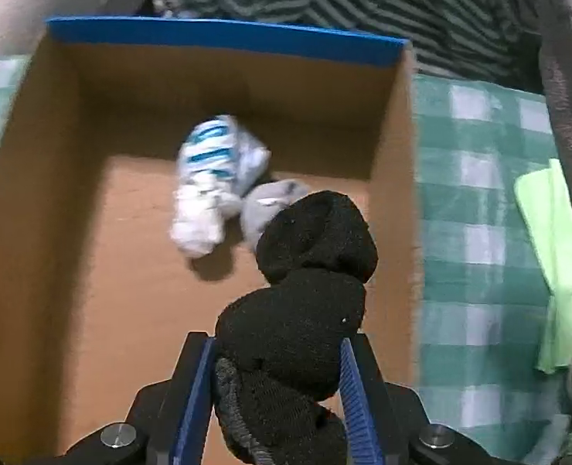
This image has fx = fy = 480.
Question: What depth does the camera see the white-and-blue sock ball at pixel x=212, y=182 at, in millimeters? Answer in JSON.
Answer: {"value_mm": 296}

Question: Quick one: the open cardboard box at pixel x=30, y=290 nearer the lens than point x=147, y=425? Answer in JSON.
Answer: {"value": false}

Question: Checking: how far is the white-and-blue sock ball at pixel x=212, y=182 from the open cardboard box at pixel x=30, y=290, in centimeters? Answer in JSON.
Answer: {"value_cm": 14.0}

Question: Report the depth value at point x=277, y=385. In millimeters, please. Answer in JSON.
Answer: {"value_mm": 117}

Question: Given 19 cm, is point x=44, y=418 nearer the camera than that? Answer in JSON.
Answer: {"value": false}

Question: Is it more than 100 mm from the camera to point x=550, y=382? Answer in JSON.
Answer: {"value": true}

